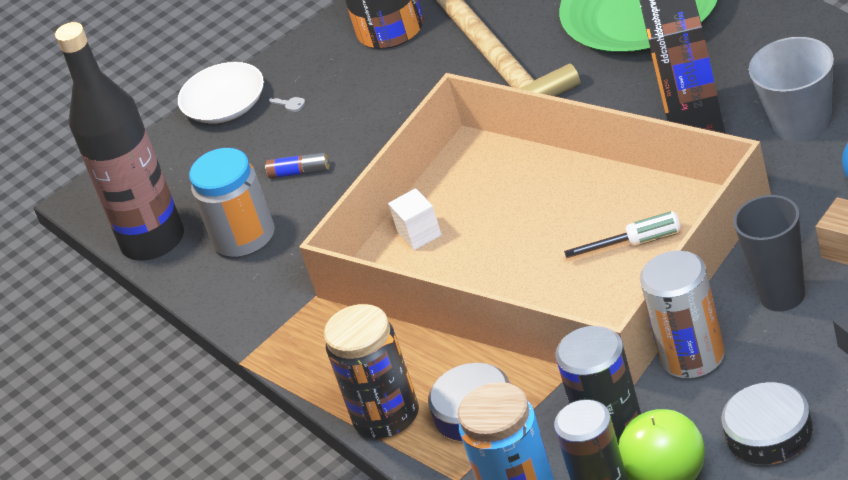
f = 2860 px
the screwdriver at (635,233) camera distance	302 cm
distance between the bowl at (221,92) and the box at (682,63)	63 cm
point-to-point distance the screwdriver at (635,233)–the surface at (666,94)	17 cm
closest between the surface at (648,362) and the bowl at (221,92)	the surface at (648,362)
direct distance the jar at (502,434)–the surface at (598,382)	12 cm
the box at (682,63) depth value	305 cm
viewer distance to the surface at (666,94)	308 cm
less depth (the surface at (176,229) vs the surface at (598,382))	the surface at (598,382)
